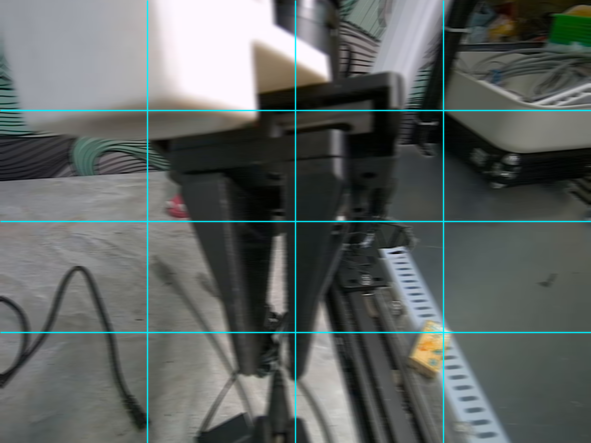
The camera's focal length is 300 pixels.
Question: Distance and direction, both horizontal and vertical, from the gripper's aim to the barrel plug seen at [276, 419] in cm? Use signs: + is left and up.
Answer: [-0.2, +0.5]

